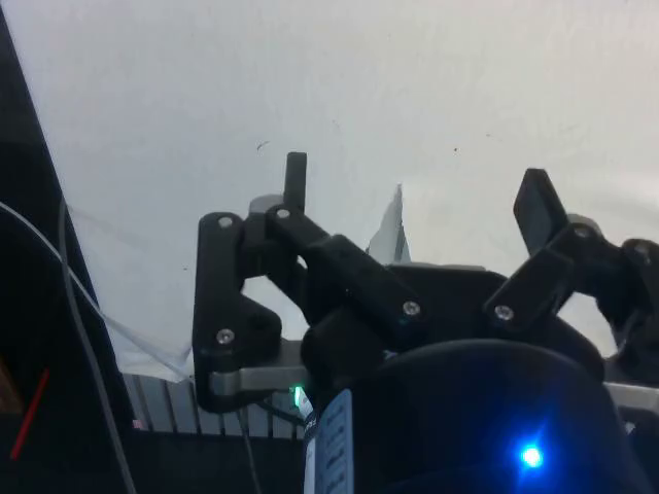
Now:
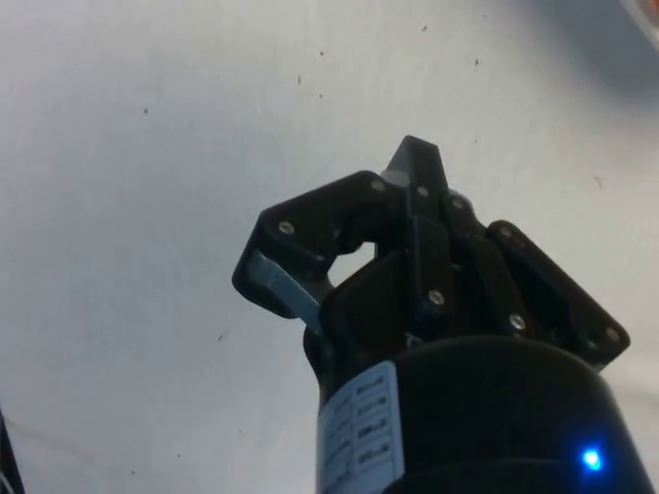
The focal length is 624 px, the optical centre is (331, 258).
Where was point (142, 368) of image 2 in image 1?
[189, 175]
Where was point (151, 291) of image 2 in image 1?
[195, 100]
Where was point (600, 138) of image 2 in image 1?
out of view
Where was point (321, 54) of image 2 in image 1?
out of view
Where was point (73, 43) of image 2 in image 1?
out of view
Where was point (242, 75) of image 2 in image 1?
out of view
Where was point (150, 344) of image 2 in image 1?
[196, 151]
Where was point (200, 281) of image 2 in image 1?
[239, 91]
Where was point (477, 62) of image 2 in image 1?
out of view
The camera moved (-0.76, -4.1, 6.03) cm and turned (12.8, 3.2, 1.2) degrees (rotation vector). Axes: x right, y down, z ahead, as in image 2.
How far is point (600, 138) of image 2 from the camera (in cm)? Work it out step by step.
Match in image 1: out of view, so can't triangulate
Estimated depth ≈ 48.4 cm
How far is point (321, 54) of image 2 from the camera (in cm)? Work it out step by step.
Match in image 1: out of view, so can't triangulate
Estimated depth ≈ 44.7 cm
